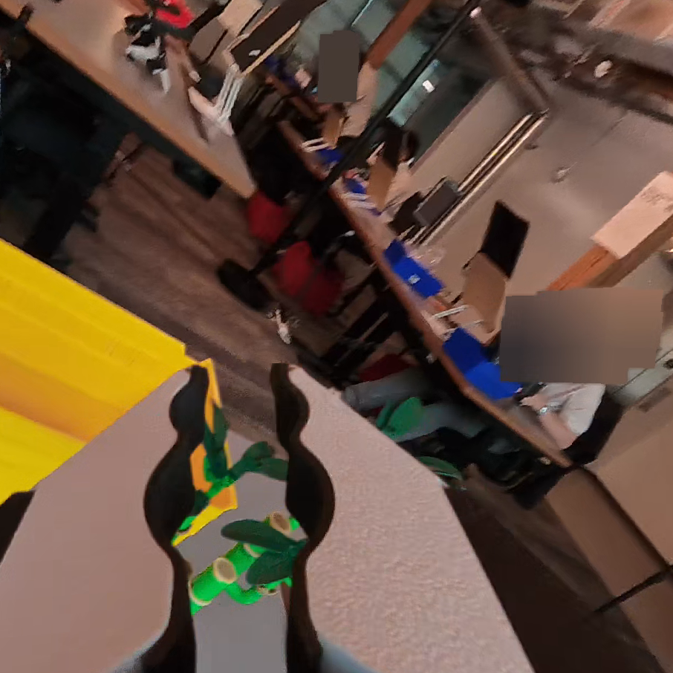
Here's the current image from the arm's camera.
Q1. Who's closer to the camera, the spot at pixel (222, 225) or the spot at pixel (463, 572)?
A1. The spot at pixel (463, 572).

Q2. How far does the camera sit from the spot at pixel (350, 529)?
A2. 9 cm.

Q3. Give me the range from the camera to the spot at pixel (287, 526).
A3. 34 cm.

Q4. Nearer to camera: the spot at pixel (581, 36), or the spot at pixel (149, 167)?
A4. The spot at pixel (149, 167).

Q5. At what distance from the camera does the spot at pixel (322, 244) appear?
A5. 428 cm.

